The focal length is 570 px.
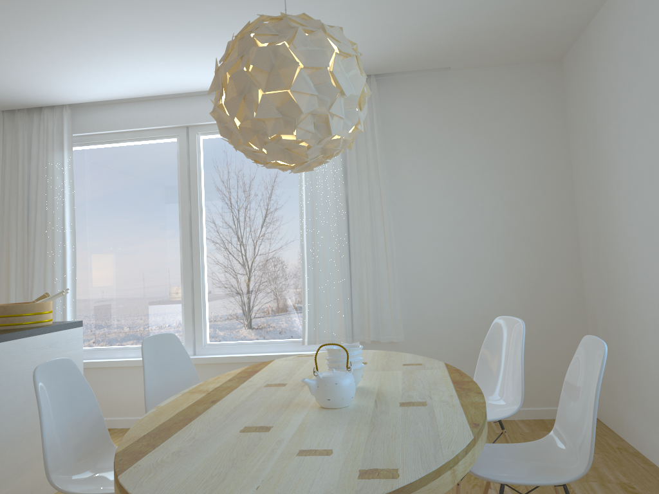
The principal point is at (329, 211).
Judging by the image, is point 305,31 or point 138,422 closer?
point 138,422

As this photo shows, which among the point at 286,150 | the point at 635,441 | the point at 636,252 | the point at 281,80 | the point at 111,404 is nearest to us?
the point at 281,80

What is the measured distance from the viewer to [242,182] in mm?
4771

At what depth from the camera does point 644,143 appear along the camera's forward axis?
3048 millimetres

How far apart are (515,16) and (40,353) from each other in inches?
137

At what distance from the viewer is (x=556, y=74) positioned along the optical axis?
442 centimetres

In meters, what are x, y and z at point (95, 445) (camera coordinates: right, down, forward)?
(-0.95, 0.95, 2.30)

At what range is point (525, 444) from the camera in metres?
2.22

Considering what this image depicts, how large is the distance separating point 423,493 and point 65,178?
441cm

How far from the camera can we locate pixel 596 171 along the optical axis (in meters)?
3.82

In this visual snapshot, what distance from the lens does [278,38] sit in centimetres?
204

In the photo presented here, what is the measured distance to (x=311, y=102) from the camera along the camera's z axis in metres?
2.03

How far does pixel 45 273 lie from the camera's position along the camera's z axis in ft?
15.5

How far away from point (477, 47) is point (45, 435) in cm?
350

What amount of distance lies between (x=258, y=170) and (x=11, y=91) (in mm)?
2002

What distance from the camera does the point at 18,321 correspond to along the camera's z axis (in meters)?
3.30

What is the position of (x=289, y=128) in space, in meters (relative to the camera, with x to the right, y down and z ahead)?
(-0.14, -0.29, 2.04)

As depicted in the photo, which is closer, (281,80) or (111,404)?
(281,80)

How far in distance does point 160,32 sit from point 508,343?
271 cm

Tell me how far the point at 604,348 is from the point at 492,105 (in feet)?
9.43

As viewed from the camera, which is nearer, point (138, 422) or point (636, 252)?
point (138, 422)

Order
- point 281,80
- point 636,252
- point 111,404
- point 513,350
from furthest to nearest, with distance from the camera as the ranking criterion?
1. point 111,404
2. point 636,252
3. point 513,350
4. point 281,80

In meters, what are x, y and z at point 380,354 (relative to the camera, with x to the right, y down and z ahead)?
(0.27, 0.76, 3.01)
